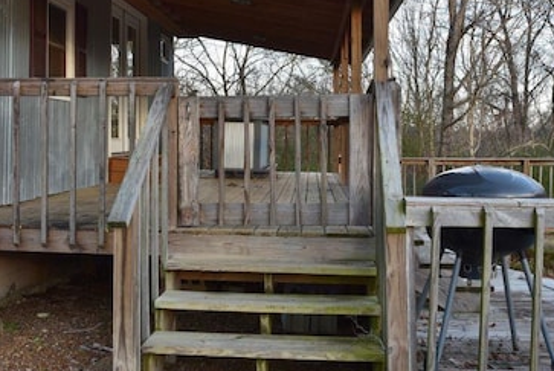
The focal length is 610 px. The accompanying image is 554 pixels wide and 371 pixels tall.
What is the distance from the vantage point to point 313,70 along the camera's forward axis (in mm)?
21830

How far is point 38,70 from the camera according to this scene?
19.7 ft

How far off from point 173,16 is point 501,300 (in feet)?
23.9

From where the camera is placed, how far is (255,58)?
21.8 metres

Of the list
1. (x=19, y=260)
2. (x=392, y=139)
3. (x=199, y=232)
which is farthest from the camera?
(x=19, y=260)

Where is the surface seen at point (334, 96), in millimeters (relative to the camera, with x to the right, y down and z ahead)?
(374, -575, 3925)

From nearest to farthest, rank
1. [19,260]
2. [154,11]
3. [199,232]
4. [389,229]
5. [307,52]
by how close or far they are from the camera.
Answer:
[389,229], [199,232], [19,260], [154,11], [307,52]

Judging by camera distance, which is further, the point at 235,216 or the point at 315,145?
the point at 315,145

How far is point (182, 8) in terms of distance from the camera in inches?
375

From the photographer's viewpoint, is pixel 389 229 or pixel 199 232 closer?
pixel 389 229

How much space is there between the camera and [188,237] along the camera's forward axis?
3.92 metres

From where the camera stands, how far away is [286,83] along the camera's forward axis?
21905 mm

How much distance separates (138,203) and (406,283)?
138cm

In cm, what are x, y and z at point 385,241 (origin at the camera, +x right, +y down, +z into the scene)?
(50, 26, 286)

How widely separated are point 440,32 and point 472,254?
17026mm

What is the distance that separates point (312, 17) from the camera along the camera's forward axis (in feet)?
27.6

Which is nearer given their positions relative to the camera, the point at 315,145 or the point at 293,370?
the point at 293,370

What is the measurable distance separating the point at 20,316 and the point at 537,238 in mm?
3867

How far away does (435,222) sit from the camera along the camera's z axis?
2.78 metres

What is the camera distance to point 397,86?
3.68 metres

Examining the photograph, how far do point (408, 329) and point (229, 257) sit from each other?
135 centimetres

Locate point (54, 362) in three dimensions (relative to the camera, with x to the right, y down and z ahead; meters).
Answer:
(-1.42, 1.12, 3.93)

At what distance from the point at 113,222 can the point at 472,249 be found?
179 centimetres
